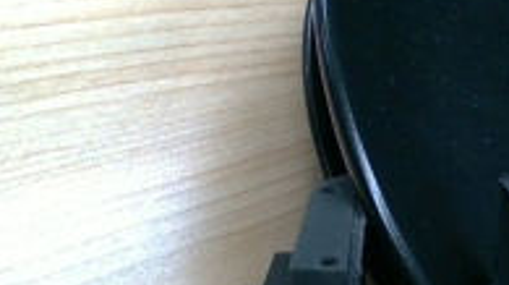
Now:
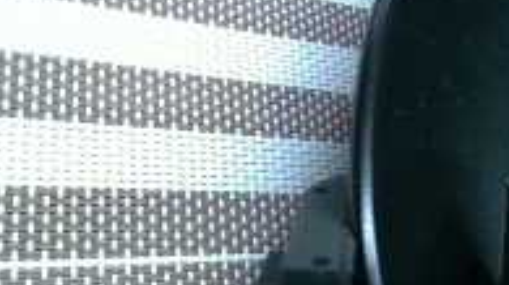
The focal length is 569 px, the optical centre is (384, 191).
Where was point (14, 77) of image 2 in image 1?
out of view
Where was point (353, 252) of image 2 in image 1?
on the gripper
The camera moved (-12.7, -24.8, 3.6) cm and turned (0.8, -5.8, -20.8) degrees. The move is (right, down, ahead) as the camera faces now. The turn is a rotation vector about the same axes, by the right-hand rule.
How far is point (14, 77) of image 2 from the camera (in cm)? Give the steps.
Same point in image 1: out of view, so can't triangulate
Depth ≈ 9.0 cm
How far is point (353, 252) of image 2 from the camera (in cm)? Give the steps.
Same point in image 1: it moves with the camera, so can't triangulate
Depth ≈ 7.7 cm
